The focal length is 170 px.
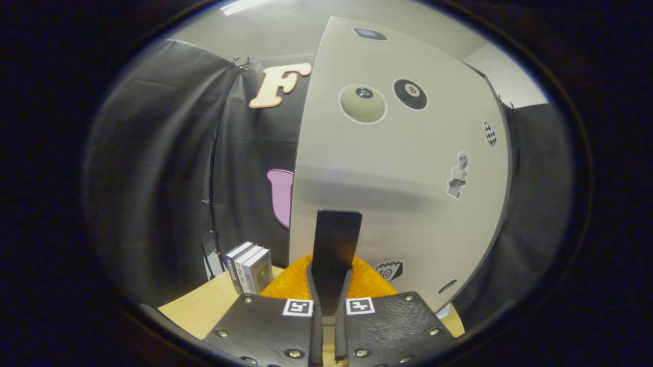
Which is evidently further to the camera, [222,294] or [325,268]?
[222,294]

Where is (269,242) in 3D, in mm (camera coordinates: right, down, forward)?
(-284, 280, 706)

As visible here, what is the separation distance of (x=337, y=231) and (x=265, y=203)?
0.638 meters

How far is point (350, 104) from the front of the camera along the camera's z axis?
0.426ft

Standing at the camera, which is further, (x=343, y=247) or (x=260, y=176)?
(x=260, y=176)

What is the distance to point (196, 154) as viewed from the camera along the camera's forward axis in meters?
0.612

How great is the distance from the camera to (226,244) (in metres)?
0.744

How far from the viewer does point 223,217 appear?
0.720 m

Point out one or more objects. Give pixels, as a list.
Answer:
- closed sticker-covered cabinet door (398, 168)

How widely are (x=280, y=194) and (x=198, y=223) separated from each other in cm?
53.5

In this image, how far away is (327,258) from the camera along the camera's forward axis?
0.366 ft

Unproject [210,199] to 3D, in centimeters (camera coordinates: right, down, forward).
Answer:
(-62.2, 5.2, 70.7)

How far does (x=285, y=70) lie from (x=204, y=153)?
0.623 metres

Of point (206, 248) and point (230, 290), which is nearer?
point (230, 290)

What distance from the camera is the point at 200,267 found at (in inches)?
25.78

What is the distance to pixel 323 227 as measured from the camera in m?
0.111

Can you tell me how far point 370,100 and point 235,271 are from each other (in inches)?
24.56

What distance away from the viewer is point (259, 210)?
2.259ft
